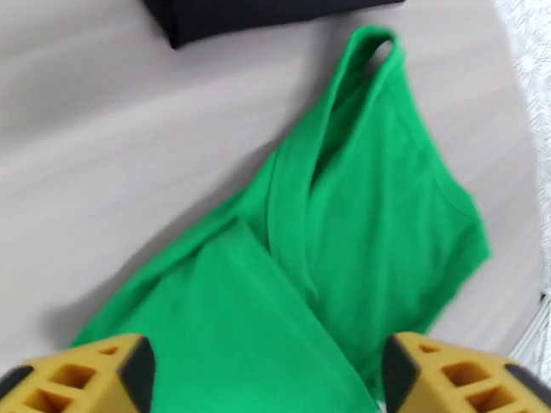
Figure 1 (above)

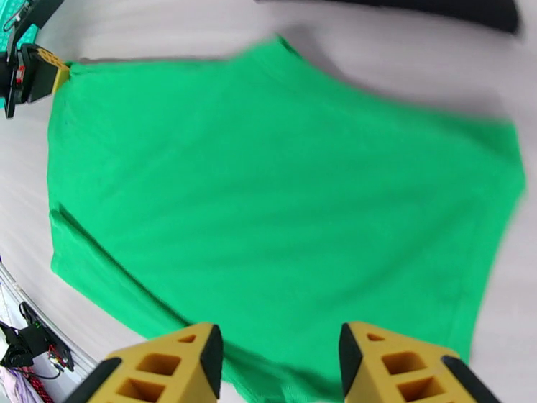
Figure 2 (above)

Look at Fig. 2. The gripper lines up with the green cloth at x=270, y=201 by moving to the left.
